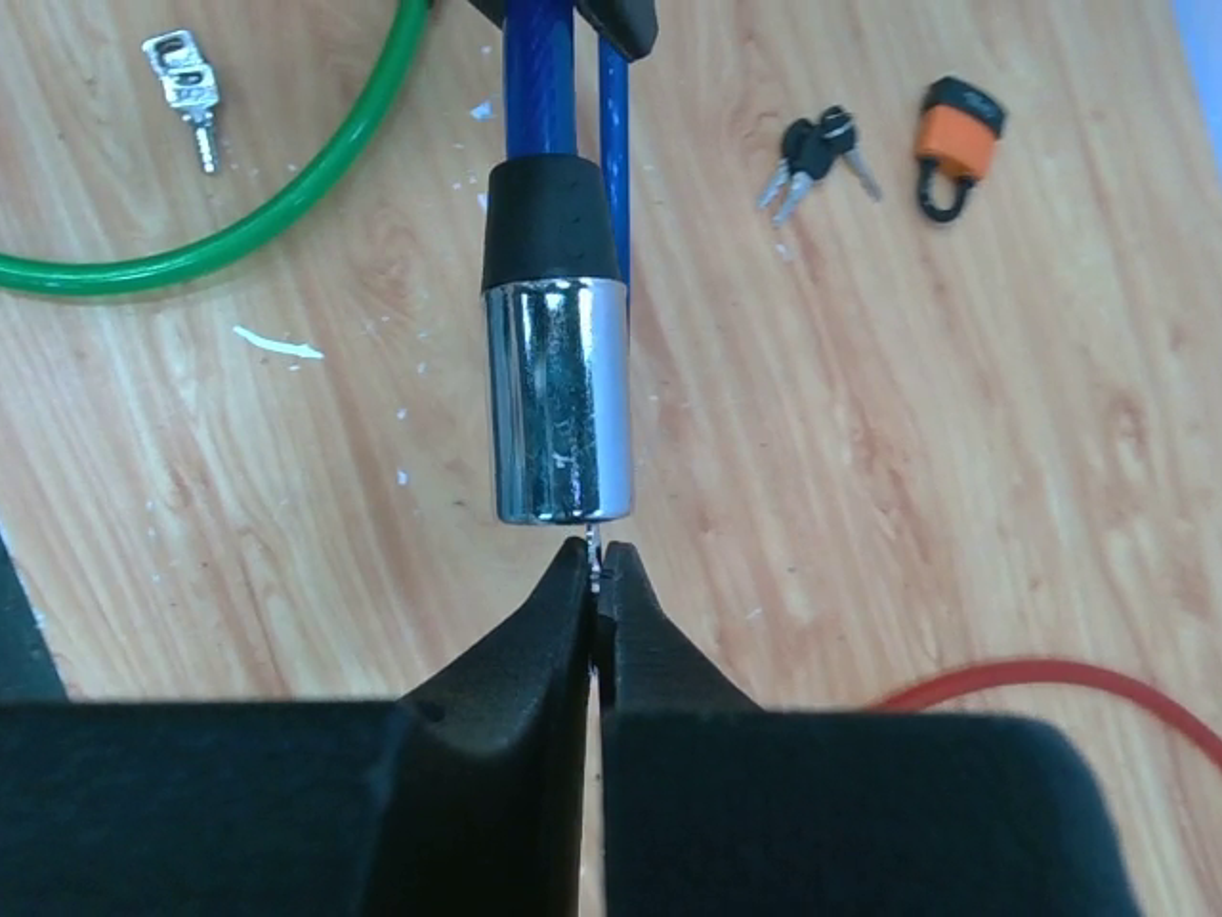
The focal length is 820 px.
the metal ferrule @ [558, 319] or the orange padlock @ [963, 115] larger:
The orange padlock
gripper opening for the orange padlock @ [963, 115]:
4cm
the metal ferrule @ [558, 319] width across:
2cm
